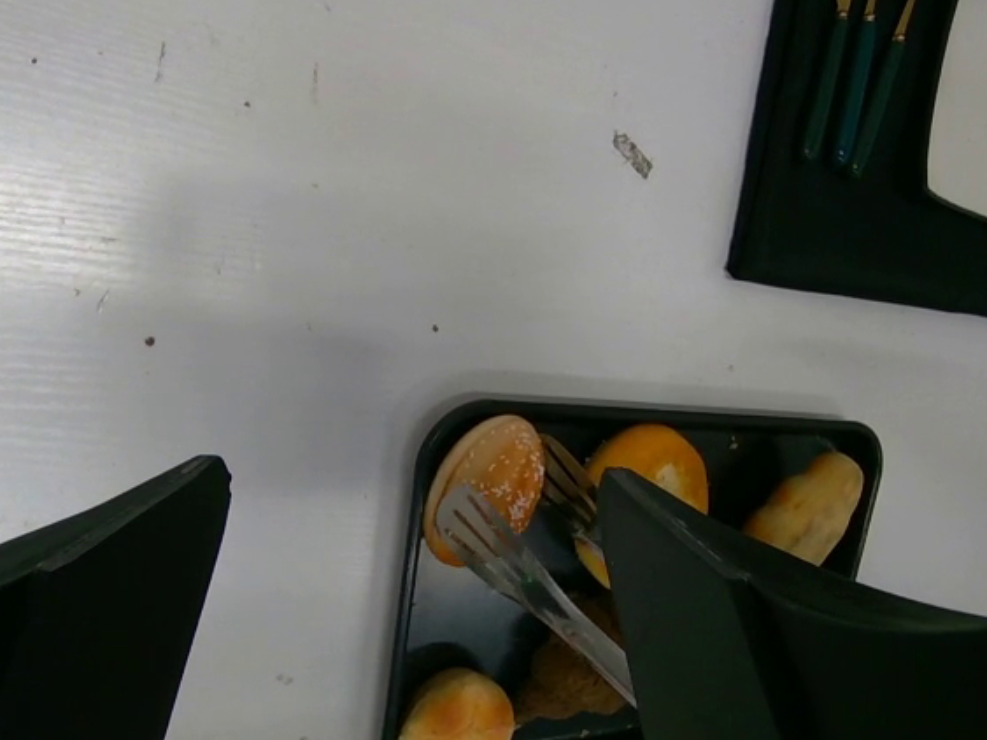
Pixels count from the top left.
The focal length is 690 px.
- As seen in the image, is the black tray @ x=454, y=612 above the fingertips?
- No.
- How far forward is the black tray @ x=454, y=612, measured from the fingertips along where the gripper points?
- 7 cm.
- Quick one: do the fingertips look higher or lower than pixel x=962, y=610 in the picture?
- Higher.
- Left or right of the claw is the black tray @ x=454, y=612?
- Right.
